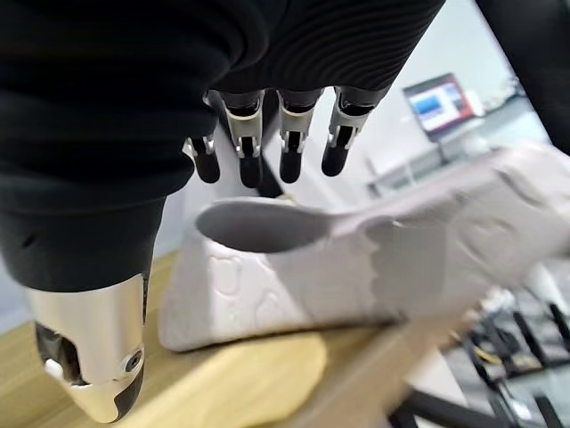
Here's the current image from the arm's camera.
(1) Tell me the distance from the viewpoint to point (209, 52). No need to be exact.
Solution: It's about 2 in away.
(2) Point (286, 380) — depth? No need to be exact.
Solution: Estimated at 5 in.
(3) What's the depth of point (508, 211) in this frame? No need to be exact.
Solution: About 4 in from the camera.
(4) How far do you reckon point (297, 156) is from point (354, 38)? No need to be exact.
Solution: Best guess: 4 in.
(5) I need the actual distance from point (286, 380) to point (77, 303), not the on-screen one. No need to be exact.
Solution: My estimate is 4 in.
